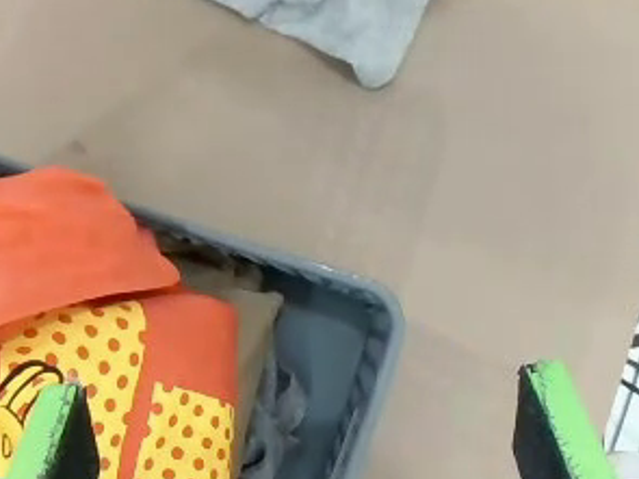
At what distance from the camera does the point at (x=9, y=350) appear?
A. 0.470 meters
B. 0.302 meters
B.
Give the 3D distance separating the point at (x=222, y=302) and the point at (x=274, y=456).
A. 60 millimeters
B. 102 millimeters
B.
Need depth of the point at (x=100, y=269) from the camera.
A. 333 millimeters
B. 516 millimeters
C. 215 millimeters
A.
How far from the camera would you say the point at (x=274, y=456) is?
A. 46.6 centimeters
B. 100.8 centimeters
A.
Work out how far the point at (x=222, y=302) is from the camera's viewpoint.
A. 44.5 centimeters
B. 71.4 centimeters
A.
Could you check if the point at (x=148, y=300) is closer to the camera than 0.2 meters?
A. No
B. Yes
A.
